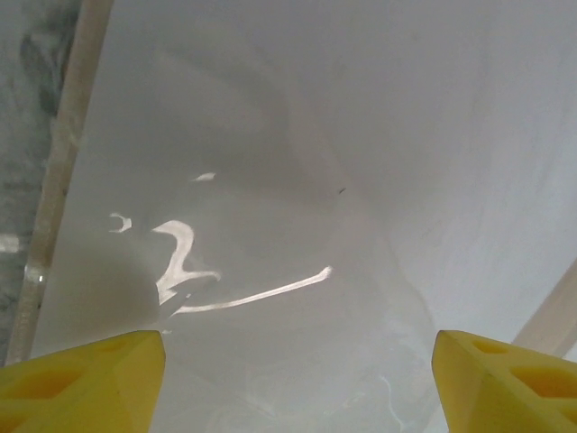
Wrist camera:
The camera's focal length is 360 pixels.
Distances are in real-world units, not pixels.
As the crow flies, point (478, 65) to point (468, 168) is 3.4 cm.
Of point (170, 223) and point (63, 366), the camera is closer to point (63, 366).
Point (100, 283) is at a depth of 9.4 cm.
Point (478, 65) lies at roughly 10.7 cm from the camera.
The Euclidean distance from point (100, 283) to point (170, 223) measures 2.5 cm.
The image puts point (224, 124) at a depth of 8.8 cm.
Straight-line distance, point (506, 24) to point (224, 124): 9.0 cm.
